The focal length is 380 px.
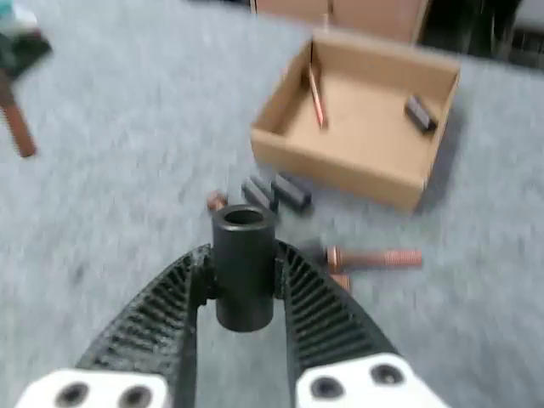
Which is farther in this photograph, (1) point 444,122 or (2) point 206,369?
(1) point 444,122

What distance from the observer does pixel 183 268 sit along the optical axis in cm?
11.3

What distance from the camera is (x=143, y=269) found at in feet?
1.044

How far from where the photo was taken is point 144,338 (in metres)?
0.086

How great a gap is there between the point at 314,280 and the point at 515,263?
252mm

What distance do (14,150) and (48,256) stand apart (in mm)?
146

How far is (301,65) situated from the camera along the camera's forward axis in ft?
1.336

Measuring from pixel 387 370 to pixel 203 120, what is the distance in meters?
0.356

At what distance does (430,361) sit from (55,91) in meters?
0.467

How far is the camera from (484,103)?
38.1 centimetres

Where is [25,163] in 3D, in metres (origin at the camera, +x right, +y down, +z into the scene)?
(-0.246, -0.035, 0.394)

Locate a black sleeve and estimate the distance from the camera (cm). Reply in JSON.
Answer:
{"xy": [244, 281], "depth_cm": 11.9}

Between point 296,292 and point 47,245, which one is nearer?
point 296,292

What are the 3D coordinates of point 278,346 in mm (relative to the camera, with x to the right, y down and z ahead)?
(8, 105, 275)

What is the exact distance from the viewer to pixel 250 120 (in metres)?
0.397

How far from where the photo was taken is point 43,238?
1.127ft

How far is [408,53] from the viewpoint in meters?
0.383

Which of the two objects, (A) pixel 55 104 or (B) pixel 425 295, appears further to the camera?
(A) pixel 55 104
